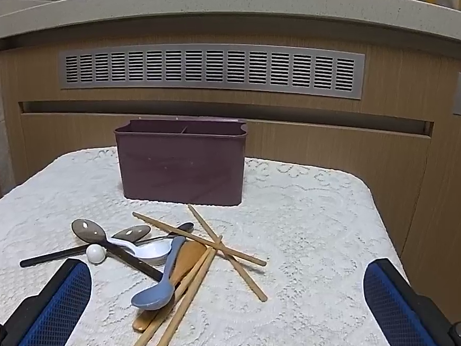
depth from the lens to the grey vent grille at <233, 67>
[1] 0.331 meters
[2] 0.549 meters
2
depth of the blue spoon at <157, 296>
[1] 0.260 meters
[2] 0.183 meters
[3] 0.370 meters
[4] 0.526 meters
1
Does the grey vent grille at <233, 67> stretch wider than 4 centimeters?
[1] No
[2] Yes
2
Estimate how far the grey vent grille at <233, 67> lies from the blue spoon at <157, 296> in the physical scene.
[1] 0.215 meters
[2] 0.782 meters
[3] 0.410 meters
3
